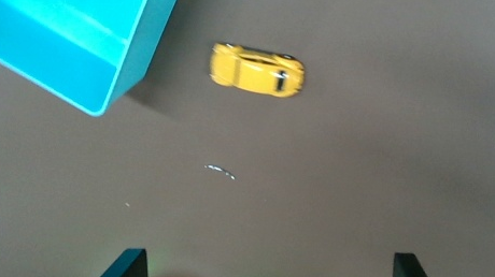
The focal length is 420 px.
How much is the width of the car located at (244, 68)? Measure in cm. About 5 centimetres across.
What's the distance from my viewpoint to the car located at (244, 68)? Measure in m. 0.48 metres or so.
